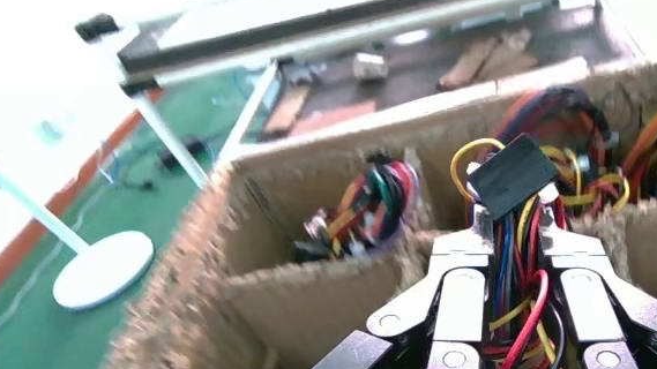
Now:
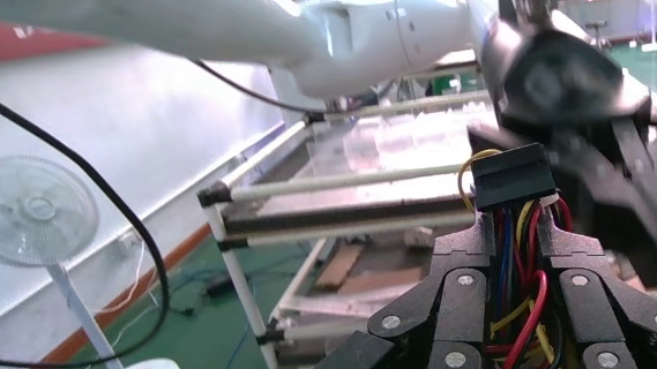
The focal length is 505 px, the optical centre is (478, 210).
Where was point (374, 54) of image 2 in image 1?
out of view
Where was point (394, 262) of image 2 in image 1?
[346, 97]
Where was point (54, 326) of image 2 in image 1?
[6, 215]
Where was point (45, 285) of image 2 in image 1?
out of view
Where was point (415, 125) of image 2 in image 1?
out of view
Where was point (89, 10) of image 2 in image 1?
out of view
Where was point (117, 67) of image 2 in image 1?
out of view
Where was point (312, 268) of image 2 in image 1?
[257, 115]
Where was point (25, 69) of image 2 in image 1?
out of view
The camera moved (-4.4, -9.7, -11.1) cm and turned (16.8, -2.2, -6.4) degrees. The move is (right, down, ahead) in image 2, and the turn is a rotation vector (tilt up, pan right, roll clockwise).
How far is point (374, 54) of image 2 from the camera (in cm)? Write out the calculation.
Match in image 1: out of view, so can't triangulate
Depth by eye ~ 51.6 cm
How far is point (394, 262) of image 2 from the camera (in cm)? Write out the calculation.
Match in image 1: (346, 97)
Lens distortion: small
With the camera's turn undone = (346, 97) rotated by (-16.8, 2.2, 6.4) degrees = (374, 235)
Parallax in y = 235 - 262 = -27 px
Pixels from centre = 235 - 210 = 25 px
Depth = (focal length * move down - pixels from centre * move ahead) / parallax = (505 * (-9.7) - 25 * (-11.1)) / (-27) = (-4898.5 - (-277.5)) / (-27) = -4621 / (-27) = 171.1 cm
